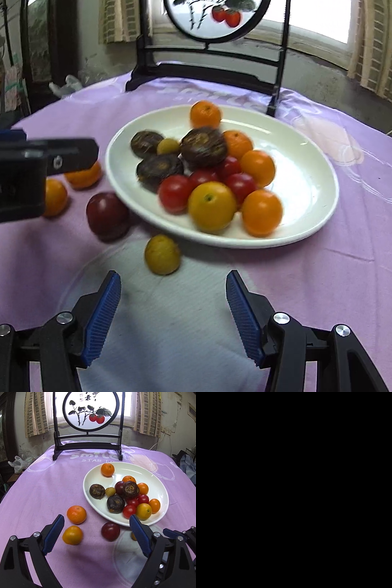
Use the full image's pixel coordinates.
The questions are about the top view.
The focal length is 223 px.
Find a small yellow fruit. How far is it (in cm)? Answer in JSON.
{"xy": [162, 254], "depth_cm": 15.4}
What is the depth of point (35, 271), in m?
0.164
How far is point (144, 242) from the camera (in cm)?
18.5
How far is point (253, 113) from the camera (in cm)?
29.2
